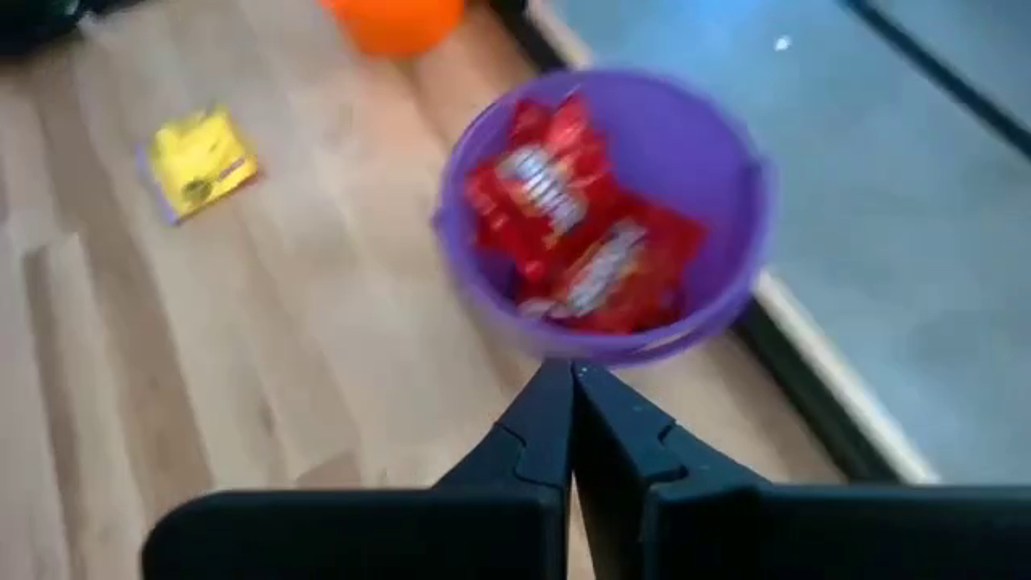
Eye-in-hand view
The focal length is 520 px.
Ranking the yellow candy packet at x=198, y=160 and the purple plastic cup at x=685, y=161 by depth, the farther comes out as the yellow candy packet.
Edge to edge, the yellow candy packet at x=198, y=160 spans 7.1 cm.
